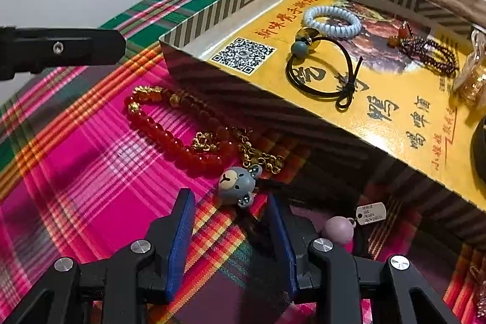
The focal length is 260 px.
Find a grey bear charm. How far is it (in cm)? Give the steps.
Position in the image: (234, 188)
Endpoints: (220, 178), (254, 188)
Size in pixels = √((254 - 220)² + (188 - 178)²) = 35 px
Physical size ≈ 1.7 cm
Depth = focal length × physical size / size in pixels = 260 × 1.7 / 35 = 12.6 cm
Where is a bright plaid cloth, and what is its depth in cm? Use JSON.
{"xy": [57, 176], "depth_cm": 14.7}
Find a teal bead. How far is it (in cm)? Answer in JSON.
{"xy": [300, 48], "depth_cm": 17.9}
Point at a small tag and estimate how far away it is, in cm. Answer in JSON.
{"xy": [373, 213], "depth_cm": 10.9}
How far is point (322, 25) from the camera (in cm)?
20.0
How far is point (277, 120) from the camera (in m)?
0.137
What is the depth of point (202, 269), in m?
0.109
